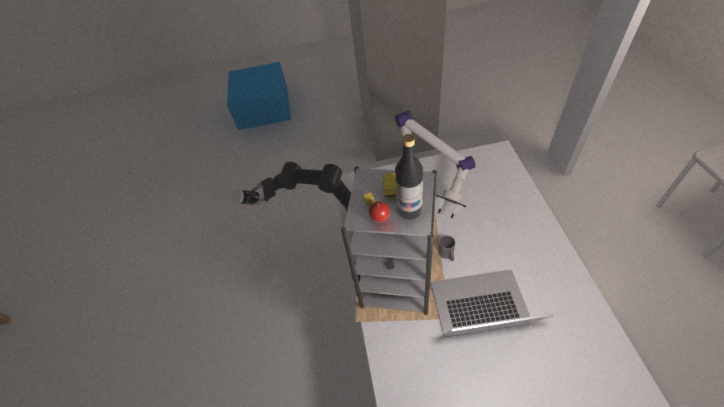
depth at the laptop seen at <481, 303> (meters) = 1.63
spatial distance the mug seen at <447, 243> to the bottle seen at <246, 197> (meters) = 0.92
viewer distance to the mug seen at <447, 243> (meters) = 1.80
the bottle seen at <246, 197> distance to camera (meters) = 1.80
the spot at pixel <440, 242> distance to camera (meters) = 1.78
